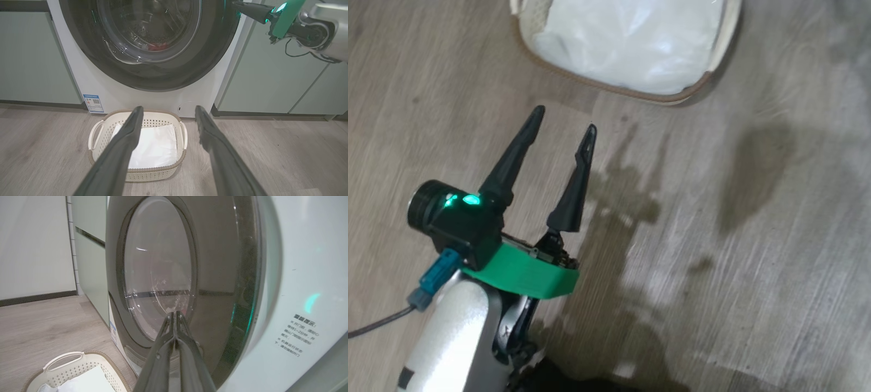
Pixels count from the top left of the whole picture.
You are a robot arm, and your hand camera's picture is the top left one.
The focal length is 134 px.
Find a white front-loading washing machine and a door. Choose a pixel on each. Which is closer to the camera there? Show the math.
White front-loading washing machine: at (114, 95), depth ≈ 59.9 cm
Door: at (196, 65), depth ≈ 46.6 cm
Compare the depths: 46.6 < 59.9
Closer to the camera: door
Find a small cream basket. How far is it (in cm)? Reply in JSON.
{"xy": [152, 174], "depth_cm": 40.3}
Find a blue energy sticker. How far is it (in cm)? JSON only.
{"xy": [93, 103], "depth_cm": 63.0}
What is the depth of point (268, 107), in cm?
69.1
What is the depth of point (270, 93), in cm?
62.5
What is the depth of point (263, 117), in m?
0.812
